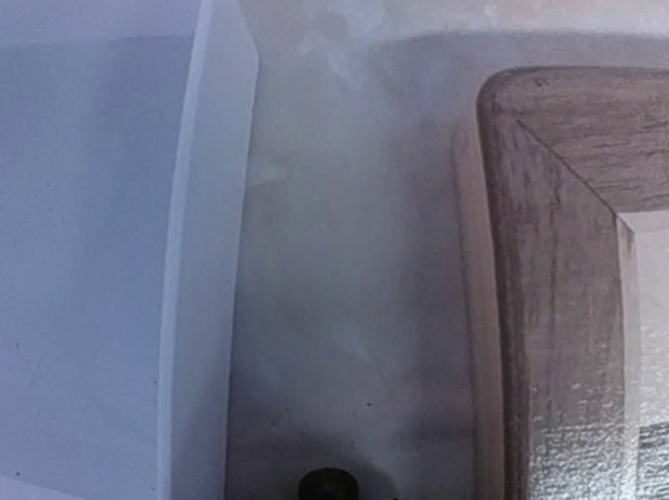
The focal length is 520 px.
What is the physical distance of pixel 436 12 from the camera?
96 mm

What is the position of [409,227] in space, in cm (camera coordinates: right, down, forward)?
(1.4, -0.4, 9.5)

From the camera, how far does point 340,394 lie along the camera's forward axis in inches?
3.75

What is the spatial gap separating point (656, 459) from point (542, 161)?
0.051 meters

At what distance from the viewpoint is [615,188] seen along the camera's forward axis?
6.9 centimetres

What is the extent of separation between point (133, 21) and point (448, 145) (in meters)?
0.066

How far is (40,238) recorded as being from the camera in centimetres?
9.7

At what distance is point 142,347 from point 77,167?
3.9 cm

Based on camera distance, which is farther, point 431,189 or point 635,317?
point 431,189

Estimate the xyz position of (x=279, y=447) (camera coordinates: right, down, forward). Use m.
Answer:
(-0.011, 0.038, 0.096)

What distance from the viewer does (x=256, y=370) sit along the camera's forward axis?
96 millimetres

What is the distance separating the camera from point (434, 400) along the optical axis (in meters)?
0.094

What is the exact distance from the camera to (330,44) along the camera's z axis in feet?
0.317

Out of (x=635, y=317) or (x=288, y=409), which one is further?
(x=288, y=409)

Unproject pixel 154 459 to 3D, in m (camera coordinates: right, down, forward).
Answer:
(-0.036, 0.042, 0.095)

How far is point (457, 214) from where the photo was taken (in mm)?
95

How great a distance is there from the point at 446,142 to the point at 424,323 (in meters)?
0.034

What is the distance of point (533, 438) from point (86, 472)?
0.290ft

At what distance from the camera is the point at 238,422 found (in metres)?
0.096

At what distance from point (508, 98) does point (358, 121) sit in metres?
0.033

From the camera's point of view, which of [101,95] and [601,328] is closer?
[601,328]
